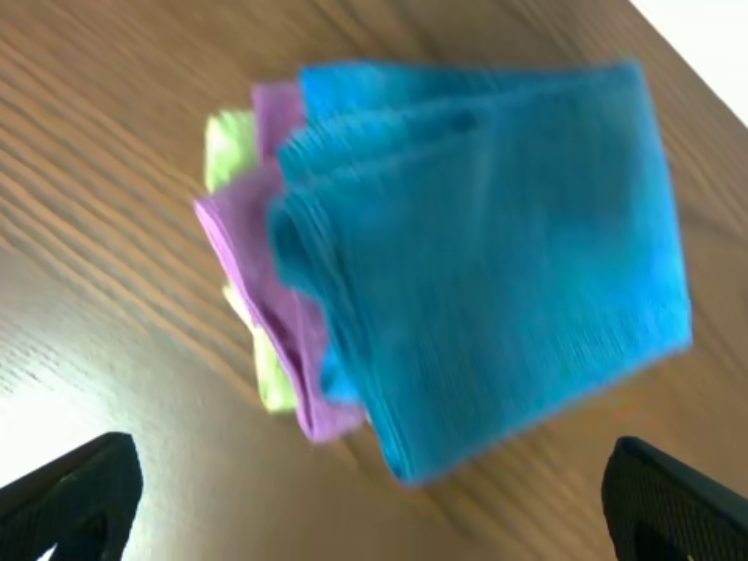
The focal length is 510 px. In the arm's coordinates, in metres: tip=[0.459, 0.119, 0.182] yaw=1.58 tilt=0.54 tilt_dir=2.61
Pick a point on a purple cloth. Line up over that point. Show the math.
Purple cloth: at (285, 312)
Going straight down, the gripper lands at: (285, 368)
Offset right in the image ≈ 0.000 m
Offset up in the image ≈ 0.022 m
Image right, in the arm's axes = (cos(yaw), sin(yaw)) = (cos(1.58), sin(1.58)) = (-0.009, 1.000)
Image up, in the arm's axes = (-sin(yaw), cos(yaw)) = (-1.000, -0.009)
Move = offset right × image right + offset up × image up = 0.000 × (-0.009, 1.000) + 0.022 × (-1.000, -0.009) = (-0.022, 0.000) m
Target = tip + move = (0.459, 0.119) + (-0.022, 0.000) = (0.437, 0.119) m
Length of the move = √((-0.022)² + 0.000²) = 0.022 m
Lined up before moving (within 0.02 m)? 0.022 ≥ 0.02, so no
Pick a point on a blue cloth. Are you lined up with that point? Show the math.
Blue cloth: at (476, 223)
Going straight down, the gripper lands at: (285, 368)
Offset right in the image ≈ 0.058 m
Offset up in the image ≈ 0.053 m
Image right, in the arm's axes = (cos(yaw), sin(yaw)) = (cos(1.58), sin(1.58)) = (-0.009, 1.000)
Image up, in the arm's axes = (-sin(yaw), cos(yaw)) = (-1.000, -0.009)
Move = offset right × image right + offset up × image up = 0.058 × (-0.009, 1.000) + 0.053 × (-1.000, -0.009) = (-0.054, 0.058) m
Target = tip + move = (0.459, 0.119) + (-0.054, 0.058) = (0.405, 0.177) m
Length of the move = √((-0.054)² + 0.058²) = 0.079 m
Lined up (within 0.02 m)? 0.079 ≥ 0.02, so no
